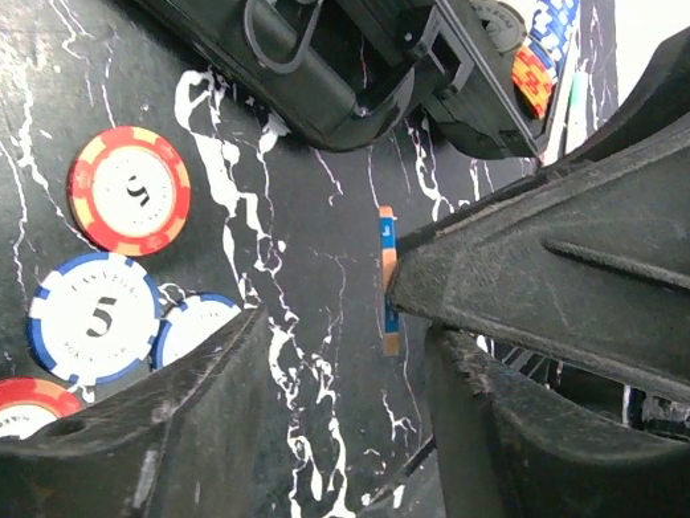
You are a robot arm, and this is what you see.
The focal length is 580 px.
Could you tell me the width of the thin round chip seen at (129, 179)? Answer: about 3.9 cm
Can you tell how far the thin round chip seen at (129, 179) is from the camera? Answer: about 17.5 cm
